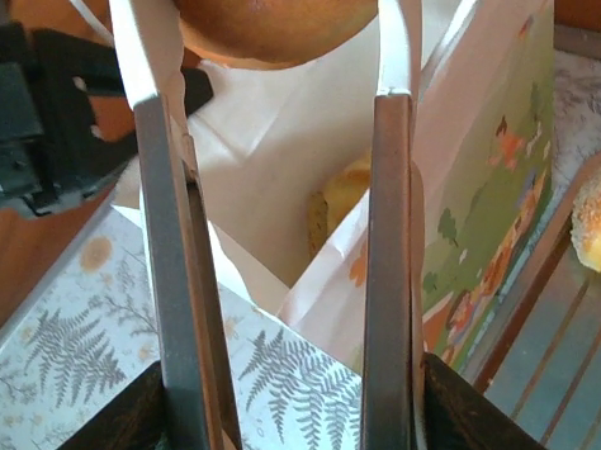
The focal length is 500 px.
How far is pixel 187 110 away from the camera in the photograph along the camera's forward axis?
233 mm

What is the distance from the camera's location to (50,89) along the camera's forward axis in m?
0.189

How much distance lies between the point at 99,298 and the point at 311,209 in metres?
0.334

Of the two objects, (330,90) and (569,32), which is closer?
(330,90)

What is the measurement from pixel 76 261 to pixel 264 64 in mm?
533

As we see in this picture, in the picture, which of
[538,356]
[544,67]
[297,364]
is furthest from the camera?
[297,364]

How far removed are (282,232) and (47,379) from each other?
377mm

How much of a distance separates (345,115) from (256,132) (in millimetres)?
78

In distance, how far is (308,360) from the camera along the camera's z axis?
43.3 cm

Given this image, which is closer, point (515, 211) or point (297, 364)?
point (515, 211)

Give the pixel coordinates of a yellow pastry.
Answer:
[344, 202]

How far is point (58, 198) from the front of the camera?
0.199 meters

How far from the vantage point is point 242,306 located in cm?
48.1

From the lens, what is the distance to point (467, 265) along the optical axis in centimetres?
30.0

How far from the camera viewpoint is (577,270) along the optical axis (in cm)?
38.3

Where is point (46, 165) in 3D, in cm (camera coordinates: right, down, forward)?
(-10.0, -2.4, 19.0)

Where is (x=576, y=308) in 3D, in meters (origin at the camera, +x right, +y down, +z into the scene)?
(0.205, 0.062, 0.374)

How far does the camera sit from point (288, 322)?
17.2 cm
